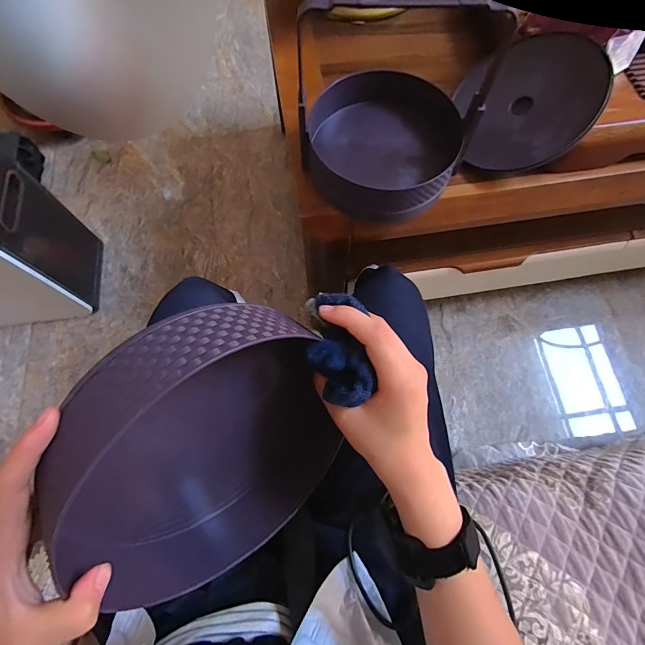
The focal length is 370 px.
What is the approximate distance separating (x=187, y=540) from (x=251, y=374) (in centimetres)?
14.5

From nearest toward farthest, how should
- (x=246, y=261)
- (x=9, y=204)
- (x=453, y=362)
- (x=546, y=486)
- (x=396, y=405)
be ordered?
1. (x=396, y=405)
2. (x=546, y=486)
3. (x=9, y=204)
4. (x=453, y=362)
5. (x=246, y=261)

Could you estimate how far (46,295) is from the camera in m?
0.995

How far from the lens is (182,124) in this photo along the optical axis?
1.240 meters

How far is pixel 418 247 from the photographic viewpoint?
92.7 cm

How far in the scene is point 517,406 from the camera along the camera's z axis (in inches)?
36.27

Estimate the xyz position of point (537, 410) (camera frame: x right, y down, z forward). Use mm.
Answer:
(537, 220, 914)

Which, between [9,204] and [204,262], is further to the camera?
[204,262]

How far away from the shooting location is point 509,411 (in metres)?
0.917

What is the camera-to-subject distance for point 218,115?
1.253 m

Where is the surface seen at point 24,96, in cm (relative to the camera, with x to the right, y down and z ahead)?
(-100.5, -76.0, 123.0)

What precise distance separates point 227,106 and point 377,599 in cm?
141.2

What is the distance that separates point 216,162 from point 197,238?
0.302 metres

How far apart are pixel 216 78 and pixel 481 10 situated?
0.981 meters

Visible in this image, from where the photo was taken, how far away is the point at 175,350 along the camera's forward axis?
0.645ft

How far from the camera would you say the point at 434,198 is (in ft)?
1.719

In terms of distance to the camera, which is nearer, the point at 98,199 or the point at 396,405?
the point at 396,405

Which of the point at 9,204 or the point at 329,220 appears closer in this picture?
the point at 329,220

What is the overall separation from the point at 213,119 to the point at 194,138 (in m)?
0.097

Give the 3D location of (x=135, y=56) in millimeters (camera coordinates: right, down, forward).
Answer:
(-678, -964, 1324)

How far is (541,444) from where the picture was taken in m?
0.874

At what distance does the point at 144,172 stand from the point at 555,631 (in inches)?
55.20

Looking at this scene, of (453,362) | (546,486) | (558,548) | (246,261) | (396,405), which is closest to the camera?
(396,405)
